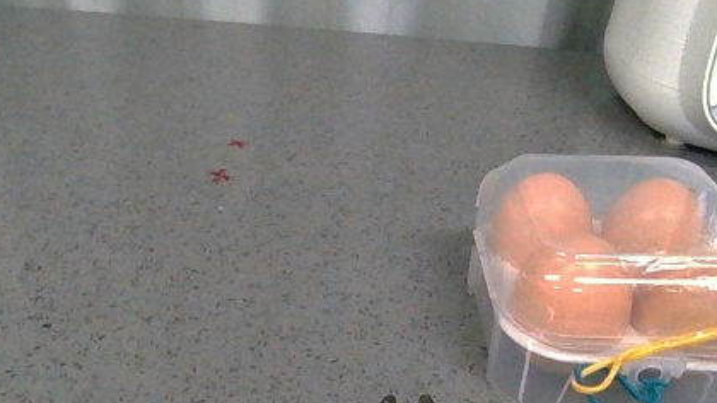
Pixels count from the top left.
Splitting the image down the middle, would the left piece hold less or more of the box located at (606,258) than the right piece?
Less
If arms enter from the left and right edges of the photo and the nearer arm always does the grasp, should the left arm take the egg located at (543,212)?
No
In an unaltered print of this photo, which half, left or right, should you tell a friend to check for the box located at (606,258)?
Right
